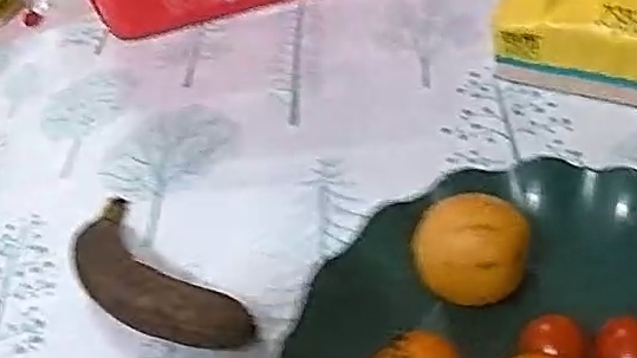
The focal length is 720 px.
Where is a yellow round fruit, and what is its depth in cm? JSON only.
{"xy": [473, 246], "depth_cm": 30.9}
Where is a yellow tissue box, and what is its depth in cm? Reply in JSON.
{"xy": [603, 33], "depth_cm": 37.9}
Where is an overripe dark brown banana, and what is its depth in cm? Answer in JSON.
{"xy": [160, 293], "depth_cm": 35.5}
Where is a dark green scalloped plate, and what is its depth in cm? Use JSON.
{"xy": [325, 305], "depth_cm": 33.8}
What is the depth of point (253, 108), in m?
0.48
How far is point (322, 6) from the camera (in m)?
0.54
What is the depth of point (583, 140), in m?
0.40
